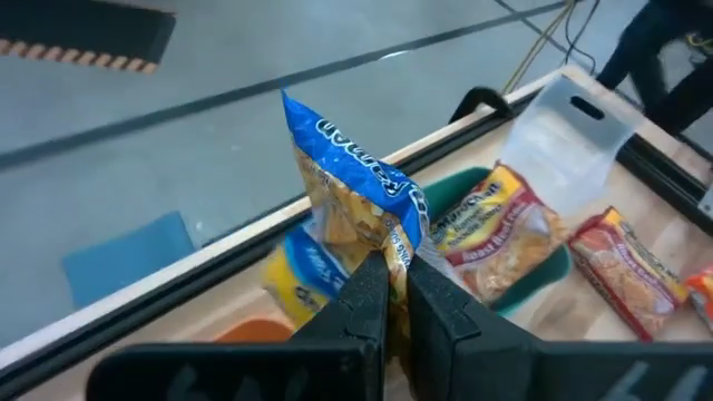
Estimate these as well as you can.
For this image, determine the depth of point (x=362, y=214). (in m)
0.101 m

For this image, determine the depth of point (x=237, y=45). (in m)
1.866 m

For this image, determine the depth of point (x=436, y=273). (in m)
0.088 m

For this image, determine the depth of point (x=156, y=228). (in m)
1.224 m

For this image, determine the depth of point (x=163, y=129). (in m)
1.478 m

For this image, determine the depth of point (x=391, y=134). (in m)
1.734 m

